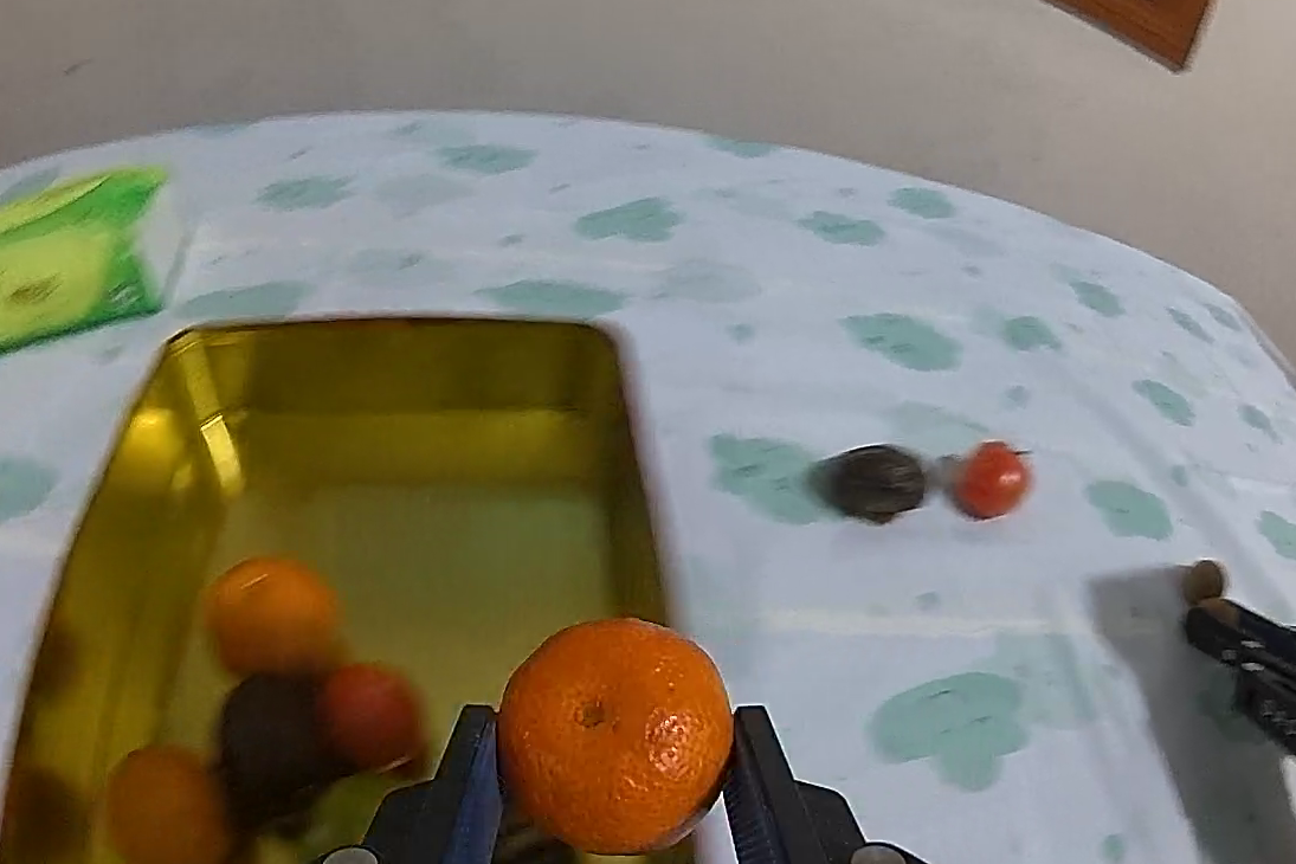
1. Which way in the image, up or down, should the robot move the red tomato at pixel x=991, y=481 to put it at the green packet at pixel x=84, y=251?
A. up B. down
A
2. in this photo, which way does the orange at pixel x=617, y=716 have to slide to end up at the green packet at pixel x=84, y=251: right or left?
A. left B. right
A
3. With the red tomato at pixel x=991, y=481 as the destination, does the orange at pixel x=617, y=716 travel closer to the camera or farther from the camera?
A. closer B. farther
B
4. With respect to the camera, is the green packet at pixel x=84, y=251 moved farther or closer when it's brought to the orange at pixel x=617, y=716?
A. closer B. farther
A
5. Quick check: is the orange at pixel x=617, y=716 more than 6 centimetres wide?
A. Yes B. No
B
